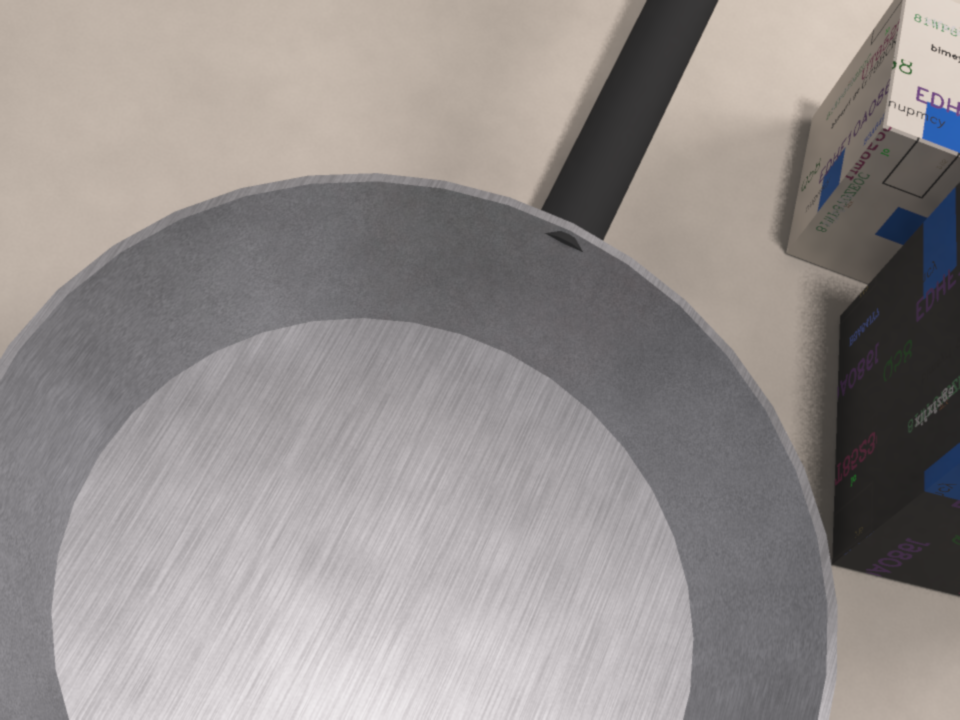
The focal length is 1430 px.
Depth to point (x=648, y=319), please.
a. 22.6 cm
b. 86.0 cm
c. 44.1 cm
d. 11.6 cm
c
How far away does point (x=722, y=517) sit from the point where this was shot?
a. 9.1 cm
b. 19.9 cm
c. 43.2 cm
d. 4.2 cm
c
How far from the camera would you say point (x=941, y=244) is?
a. 43.6 cm
b. 20.3 cm
a
Point (x=957, y=137) is less than 77 cm from camera, true?
a. Yes
b. No
a
What depth does the camera see point (x=329, y=209) at?
a. 30.0 cm
b. 43.2 cm
b
Depth estimate for point (x=688, y=338), please.
a. 92.6 cm
b. 9.7 cm
c. 43.6 cm
d. 20.5 cm
c
